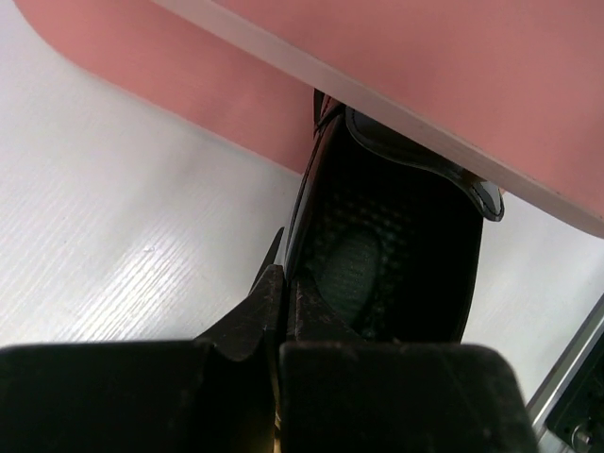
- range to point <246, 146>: 26.0 cm
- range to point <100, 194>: 25.5 cm
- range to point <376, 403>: 3.0 cm
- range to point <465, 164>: 11.4 cm
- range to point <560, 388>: 34.7 cm
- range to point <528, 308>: 33.7 cm
